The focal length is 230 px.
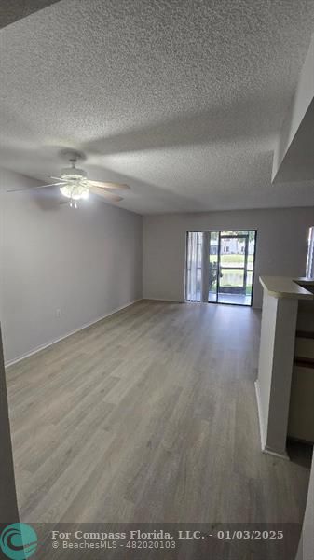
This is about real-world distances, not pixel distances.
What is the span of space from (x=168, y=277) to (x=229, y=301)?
5.82ft

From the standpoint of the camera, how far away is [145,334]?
155 inches

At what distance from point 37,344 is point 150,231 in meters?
4.07

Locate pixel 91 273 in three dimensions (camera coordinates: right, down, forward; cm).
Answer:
(-122, -13, 436)

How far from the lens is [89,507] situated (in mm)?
1310

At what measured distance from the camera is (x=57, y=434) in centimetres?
181

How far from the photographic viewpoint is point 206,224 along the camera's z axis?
5832 mm

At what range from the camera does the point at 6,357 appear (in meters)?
2.81

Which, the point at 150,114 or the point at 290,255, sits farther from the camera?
the point at 290,255

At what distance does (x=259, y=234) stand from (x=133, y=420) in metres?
4.87

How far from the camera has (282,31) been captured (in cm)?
100

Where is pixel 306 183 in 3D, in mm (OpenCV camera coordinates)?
(2077, -1344, 3236)

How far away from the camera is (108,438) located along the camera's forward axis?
5.87 ft

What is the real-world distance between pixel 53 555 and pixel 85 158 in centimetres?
292

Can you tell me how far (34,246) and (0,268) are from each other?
22.0 inches

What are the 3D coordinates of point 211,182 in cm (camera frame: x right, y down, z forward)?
(77, -137, 327)

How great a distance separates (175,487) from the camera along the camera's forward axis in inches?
56.1

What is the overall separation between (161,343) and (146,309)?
200 centimetres

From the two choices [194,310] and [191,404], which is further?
[194,310]

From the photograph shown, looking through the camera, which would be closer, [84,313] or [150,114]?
[150,114]

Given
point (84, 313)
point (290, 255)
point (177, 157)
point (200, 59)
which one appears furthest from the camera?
point (290, 255)

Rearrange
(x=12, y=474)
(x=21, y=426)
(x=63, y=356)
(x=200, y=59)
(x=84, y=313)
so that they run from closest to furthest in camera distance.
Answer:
1. (x=12, y=474)
2. (x=200, y=59)
3. (x=21, y=426)
4. (x=63, y=356)
5. (x=84, y=313)

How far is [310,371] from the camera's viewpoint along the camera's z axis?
1597mm
